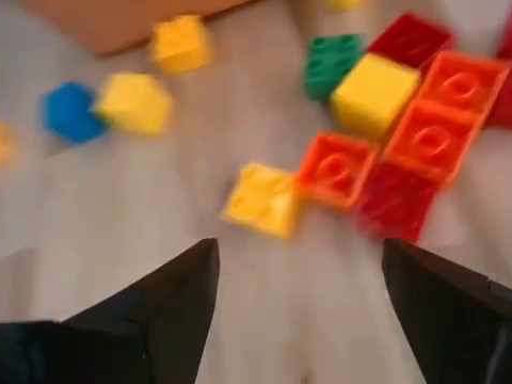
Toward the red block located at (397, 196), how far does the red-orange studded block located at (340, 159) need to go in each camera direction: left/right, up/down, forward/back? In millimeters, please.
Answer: right 23 / down 18 / back 14
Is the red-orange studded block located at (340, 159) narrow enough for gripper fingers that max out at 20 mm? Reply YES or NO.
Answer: NO
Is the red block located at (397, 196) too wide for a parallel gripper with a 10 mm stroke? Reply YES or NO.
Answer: YES
